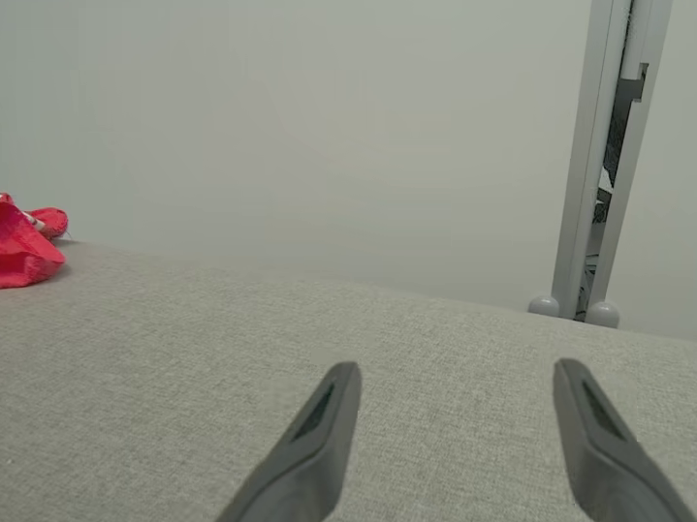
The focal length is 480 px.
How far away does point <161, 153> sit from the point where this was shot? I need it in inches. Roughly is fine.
30 inches
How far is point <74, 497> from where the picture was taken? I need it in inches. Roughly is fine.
7 inches
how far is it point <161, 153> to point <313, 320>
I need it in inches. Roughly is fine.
22 inches
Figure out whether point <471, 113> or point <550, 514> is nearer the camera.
point <550, 514>
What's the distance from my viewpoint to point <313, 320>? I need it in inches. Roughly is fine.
12 inches
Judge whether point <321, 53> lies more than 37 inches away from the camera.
no
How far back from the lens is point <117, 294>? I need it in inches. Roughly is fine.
14 inches
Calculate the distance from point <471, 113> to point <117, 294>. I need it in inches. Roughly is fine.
15 inches
